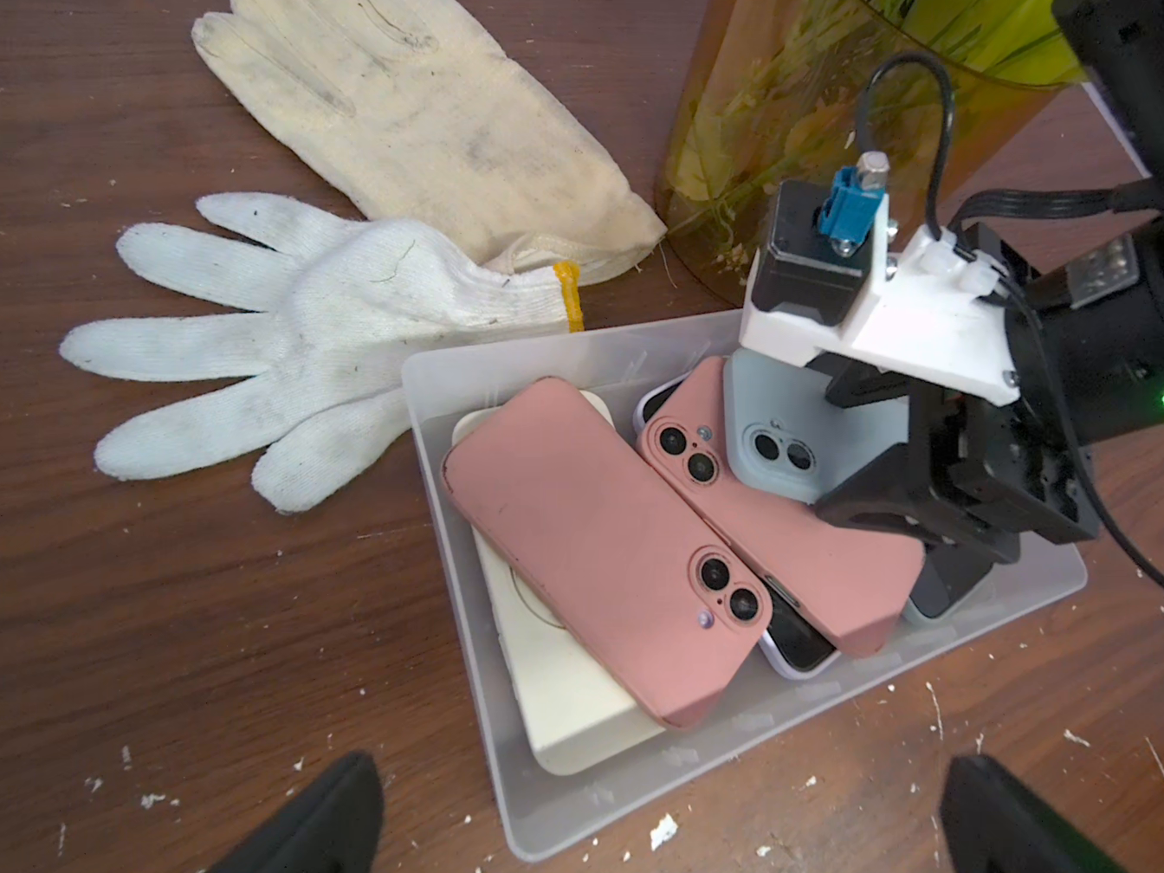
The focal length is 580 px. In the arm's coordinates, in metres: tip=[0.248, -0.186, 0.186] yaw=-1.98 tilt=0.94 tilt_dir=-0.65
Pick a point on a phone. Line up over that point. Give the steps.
Phone: at (662, 601)
Where the gripper would land: (532, 725)
Gap right in the picture ≈ 0.049 m
Gap up in the picture ≈ 0.044 m
Picture right, in the arm's axes = (cos(yaw), sin(yaw)) = (cos(-1.98), sin(-1.98)) = (-0.398, -0.917)
Picture up, in the arm's axes = (-sin(yaw), cos(yaw)) = (0.917, -0.398)
Move = gap right · picture right + gap up · picture up = 0.049 · (-0.398, -0.917) + 0.044 · (0.917, -0.398) = (0.021, -0.062) m
Target = tip + move = (0.248, -0.186) + (0.021, -0.062) = (0.269, -0.248) m
Distance to move = √(0.021² + (-0.062)²) = 0.065 m
Lined up before moving (within 0.02 m)? 0.065 ≥ 0.02, so no
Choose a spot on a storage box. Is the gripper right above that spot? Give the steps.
Storage box: at (472, 378)
Where the gripper would land: (532, 725)
Gap right in the picture ≈ -0.039 m
Gap up in the picture ≈ 0.133 m
Picture right, in the arm's axes = (cos(yaw), sin(yaw)) = (cos(-1.98), sin(-1.98)) = (-0.398, -0.917)
Picture up, in the arm's axes = (-sin(yaw), cos(yaw)) = (0.917, -0.398)
Move = gap right · picture right + gap up · picture up = -0.039 · (-0.398, -0.917) + 0.133 · (0.917, -0.398) = (0.137, -0.017) m
Target = tip + move = (0.248, -0.186) + (0.137, -0.017) = (0.385, -0.203) m
Distance to move = √(0.137² + (-0.017)²) = 0.138 m
Lined up (within 0.02 m)? 0.138 ≥ 0.02, so no
